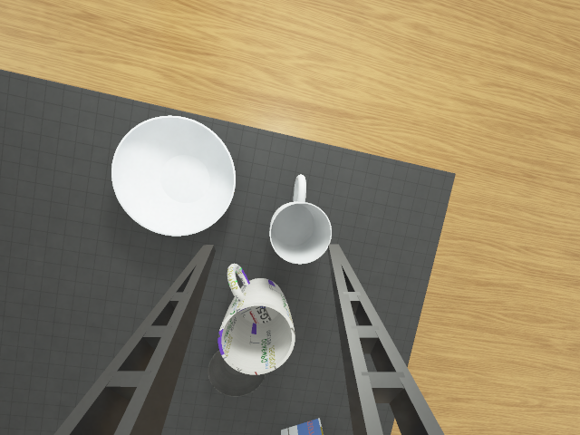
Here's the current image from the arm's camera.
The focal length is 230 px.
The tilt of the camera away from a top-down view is 8°.
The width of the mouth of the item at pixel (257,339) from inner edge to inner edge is 8.2 centimeters.
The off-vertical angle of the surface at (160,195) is 67°.
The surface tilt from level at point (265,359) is 89°.
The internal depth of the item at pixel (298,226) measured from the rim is 8.3 centimeters.
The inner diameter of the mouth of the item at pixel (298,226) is 7.2 centimeters.
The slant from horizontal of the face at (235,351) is 89°.
